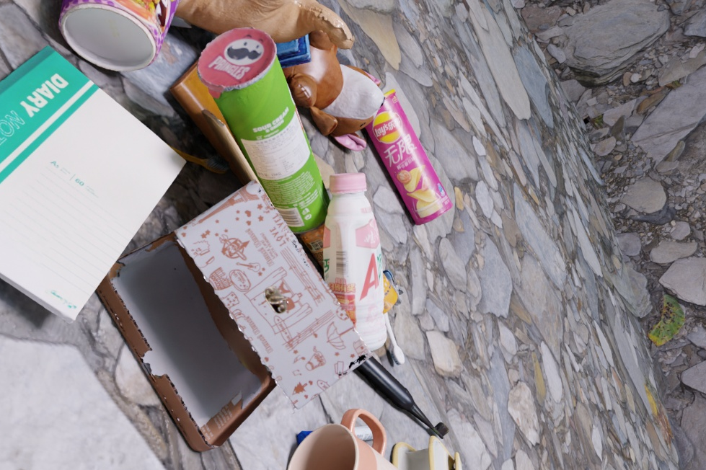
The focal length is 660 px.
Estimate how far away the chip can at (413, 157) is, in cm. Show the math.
Edge pixels: (384, 94), (445, 212)
Actual span across the view ≈ 21.3 cm
Apparent span = √((445 - 384)² + (212 - 94)²) = 133 px
Distance = focal length · actual span / apparent span = 660 · 21.3 / 133 = 105.7 cm
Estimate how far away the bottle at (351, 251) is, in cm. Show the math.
Edge pixels: (356, 173), (371, 351)
Actual span across the view ≈ 20.1 cm
Apparent span = √((371 - 356)² + (351 - 173)²) = 179 px
Distance = focal length · actual span / apparent span = 660 · 20.1 / 179 = 74.1 cm
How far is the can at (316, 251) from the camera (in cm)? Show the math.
Edge pixels: (304, 233), (396, 303)
Actual span across the view ≈ 14.1 cm
Apparent span = √((396 - 304)² + (303 - 233)²) = 116 px
Distance = focal length · actual span / apparent span = 660 · 14.1 / 116 = 80.2 cm
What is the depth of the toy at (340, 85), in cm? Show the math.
Edge pixels: (283, 69), (365, 145)
Actual span across the view ≈ 15.1 cm
Apparent span = √((365 - 283)² + (145 - 69)²) = 112 px
Distance = focal length · actual span / apparent span = 660 · 15.1 / 112 = 89.0 cm
